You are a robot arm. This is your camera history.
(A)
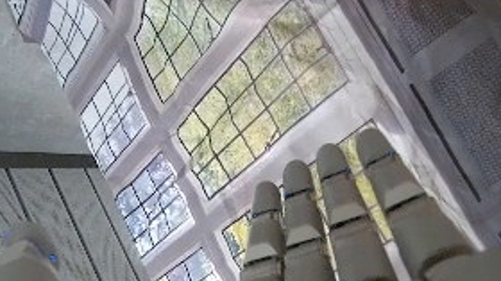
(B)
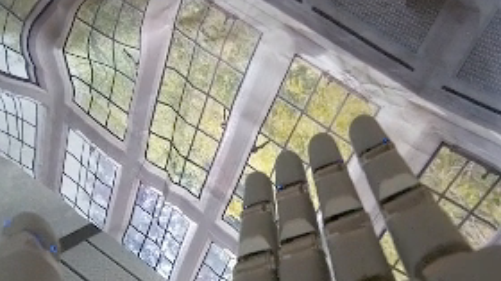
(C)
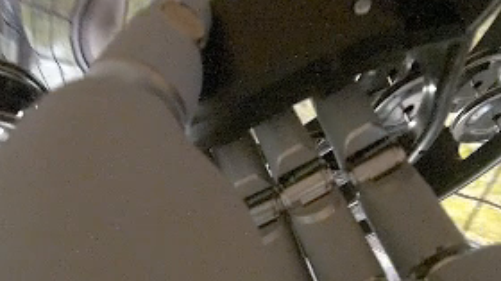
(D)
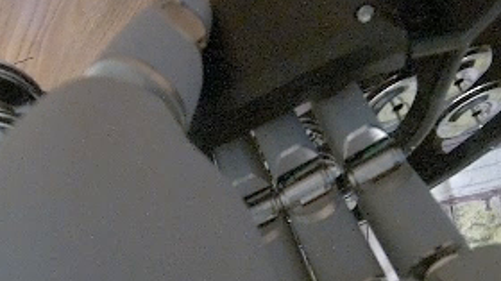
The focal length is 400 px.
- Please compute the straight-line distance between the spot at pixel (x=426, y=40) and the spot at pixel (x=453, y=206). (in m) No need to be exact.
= 0.42
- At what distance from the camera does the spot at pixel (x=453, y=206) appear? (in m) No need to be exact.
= 0.47
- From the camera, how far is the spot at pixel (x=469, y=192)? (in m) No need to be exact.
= 0.46
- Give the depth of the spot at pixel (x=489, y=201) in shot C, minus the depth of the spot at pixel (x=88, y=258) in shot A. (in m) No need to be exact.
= -1.17
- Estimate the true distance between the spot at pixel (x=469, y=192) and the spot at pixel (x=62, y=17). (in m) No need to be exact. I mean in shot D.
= 0.45
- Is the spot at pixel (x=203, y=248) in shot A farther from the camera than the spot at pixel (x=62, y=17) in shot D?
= Yes
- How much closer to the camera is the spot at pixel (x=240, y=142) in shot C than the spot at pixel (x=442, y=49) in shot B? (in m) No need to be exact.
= 0.54
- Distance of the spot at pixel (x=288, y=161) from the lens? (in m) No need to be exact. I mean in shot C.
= 0.11
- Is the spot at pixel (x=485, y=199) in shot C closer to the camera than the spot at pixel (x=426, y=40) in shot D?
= No
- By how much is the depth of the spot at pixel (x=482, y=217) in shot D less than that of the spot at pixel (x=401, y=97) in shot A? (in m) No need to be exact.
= 0.17
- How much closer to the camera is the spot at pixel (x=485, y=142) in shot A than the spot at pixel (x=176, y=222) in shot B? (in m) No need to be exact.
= 0.32
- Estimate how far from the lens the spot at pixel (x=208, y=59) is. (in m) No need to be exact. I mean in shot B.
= 0.76
